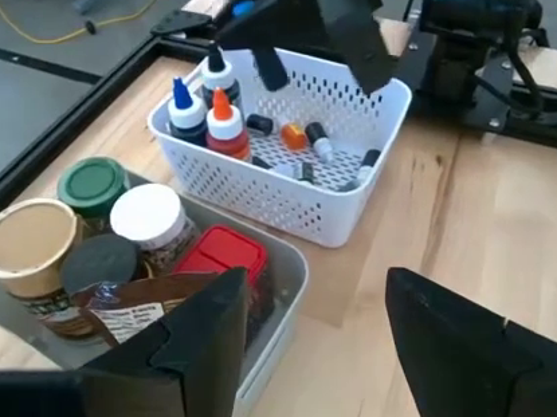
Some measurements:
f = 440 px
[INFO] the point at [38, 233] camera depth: 0.260 m
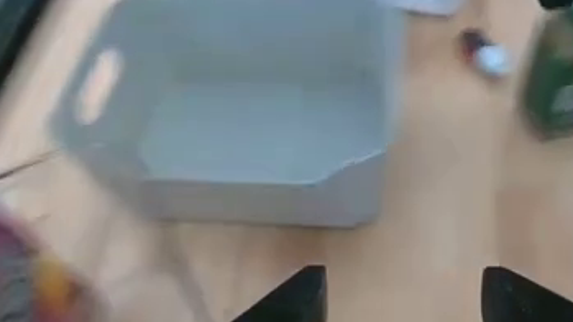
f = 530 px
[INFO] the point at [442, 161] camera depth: 0.359 m
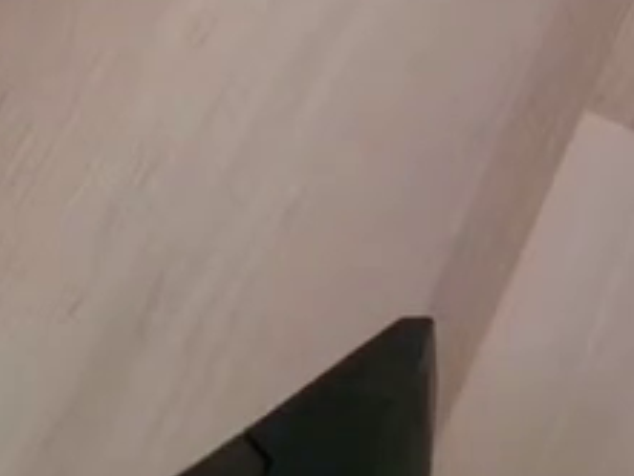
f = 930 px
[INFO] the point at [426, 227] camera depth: 0.201 m
